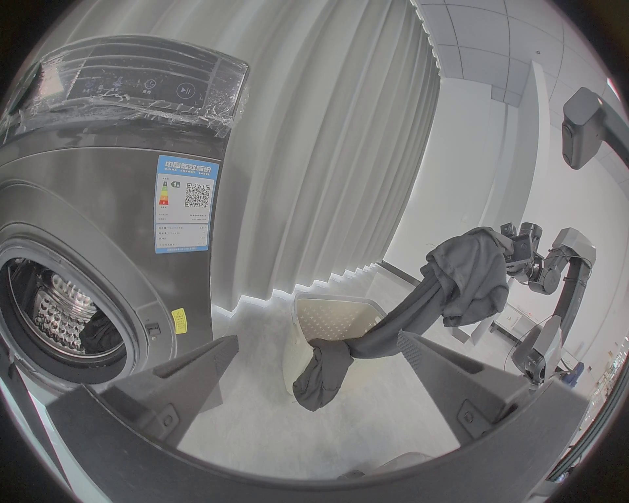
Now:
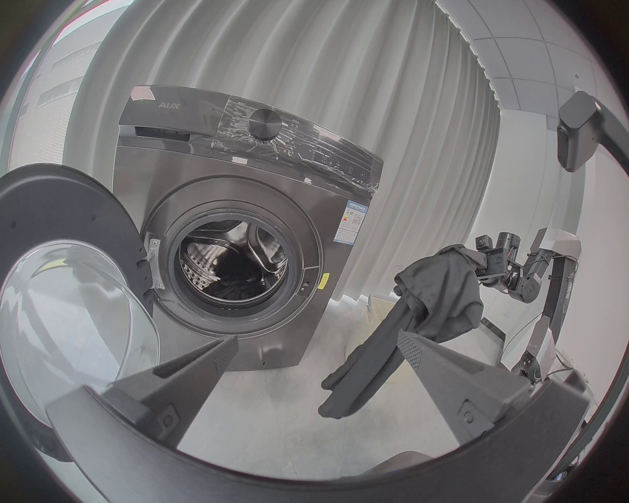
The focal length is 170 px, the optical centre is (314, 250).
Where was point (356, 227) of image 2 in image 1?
[199, 212]
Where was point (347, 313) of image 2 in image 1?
[280, 312]
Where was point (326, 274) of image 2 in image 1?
[178, 311]
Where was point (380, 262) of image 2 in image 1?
[311, 245]
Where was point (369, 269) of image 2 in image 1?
[298, 255]
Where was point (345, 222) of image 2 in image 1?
[166, 209]
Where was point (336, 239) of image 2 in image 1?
[161, 247]
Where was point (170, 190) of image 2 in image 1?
out of view
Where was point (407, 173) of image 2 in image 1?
[333, 131]
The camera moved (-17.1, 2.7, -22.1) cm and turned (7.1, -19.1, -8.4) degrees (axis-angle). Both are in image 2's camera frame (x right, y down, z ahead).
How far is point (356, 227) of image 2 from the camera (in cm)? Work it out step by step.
Match in image 1: (199, 212)
Lens distortion: too large to triangulate
Depth by eye ≈ 43.0 cm
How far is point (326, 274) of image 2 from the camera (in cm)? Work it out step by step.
Match in image 1: (178, 311)
Lens distortion: too large to triangulate
Depth by eye ≈ 46.6 cm
